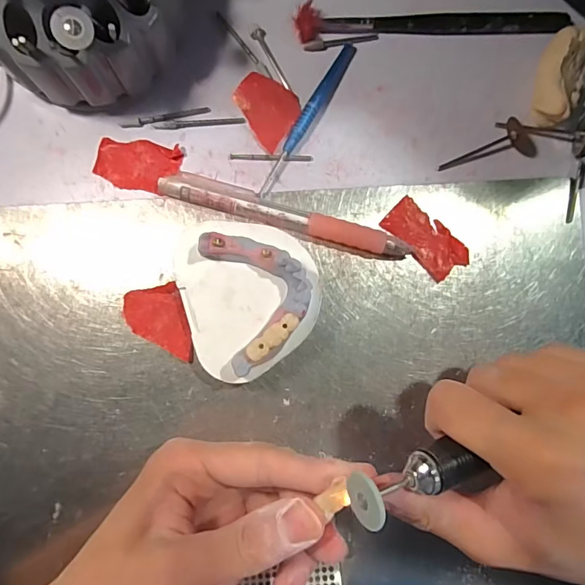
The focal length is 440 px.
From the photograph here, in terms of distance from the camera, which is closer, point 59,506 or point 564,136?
point 59,506

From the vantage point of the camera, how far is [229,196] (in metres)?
0.230

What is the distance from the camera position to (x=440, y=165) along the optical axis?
0.246 m

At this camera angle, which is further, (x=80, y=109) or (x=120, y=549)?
(x=80, y=109)

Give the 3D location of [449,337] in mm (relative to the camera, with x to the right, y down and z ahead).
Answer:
(84, 24, 237)

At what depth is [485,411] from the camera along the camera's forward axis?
16.4 cm

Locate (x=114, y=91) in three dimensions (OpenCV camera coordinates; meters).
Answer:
(-0.089, -0.101, 0.224)

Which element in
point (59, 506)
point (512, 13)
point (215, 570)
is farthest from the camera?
point (512, 13)

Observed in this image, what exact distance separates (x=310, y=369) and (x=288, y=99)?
0.146 m

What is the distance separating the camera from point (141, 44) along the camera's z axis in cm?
20.8

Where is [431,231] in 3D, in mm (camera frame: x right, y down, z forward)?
(75, -33, 240)

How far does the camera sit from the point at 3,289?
230mm

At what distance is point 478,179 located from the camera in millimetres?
247

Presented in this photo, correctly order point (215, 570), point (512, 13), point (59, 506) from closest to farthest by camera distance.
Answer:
1. point (215, 570)
2. point (59, 506)
3. point (512, 13)

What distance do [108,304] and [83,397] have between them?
49 millimetres

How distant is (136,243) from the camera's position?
23.3 cm

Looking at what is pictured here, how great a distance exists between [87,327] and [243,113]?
0.463ft

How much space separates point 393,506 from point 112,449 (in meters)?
0.143

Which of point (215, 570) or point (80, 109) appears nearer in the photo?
point (215, 570)

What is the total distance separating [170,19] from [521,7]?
190 mm

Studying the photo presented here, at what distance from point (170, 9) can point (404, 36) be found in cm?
12.6

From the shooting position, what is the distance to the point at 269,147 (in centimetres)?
24.3

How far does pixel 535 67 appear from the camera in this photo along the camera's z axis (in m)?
0.246
